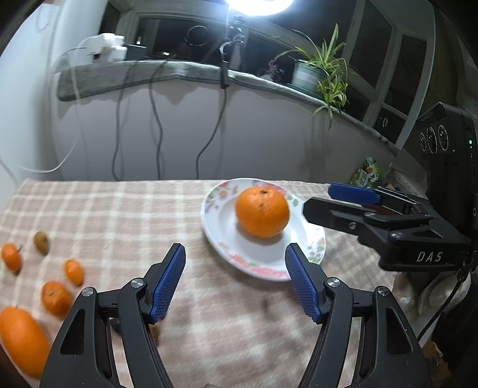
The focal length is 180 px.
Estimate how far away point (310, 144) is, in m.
0.57
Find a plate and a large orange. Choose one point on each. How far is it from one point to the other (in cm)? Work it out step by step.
Plate: pixel (259, 258), depth ≈ 21.9 cm
Large orange: pixel (263, 213), depth ≈ 21.1 cm
Difference in the image plane ≈ 5.7 cm
Depth difference = 21.9 − 21.1 = 0.8 cm
Distance = √(difference in the image plane² + depth difference²) = √(5.7² + 0.8²) = 5.8 cm
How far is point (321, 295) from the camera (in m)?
0.07
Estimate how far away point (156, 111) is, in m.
0.36
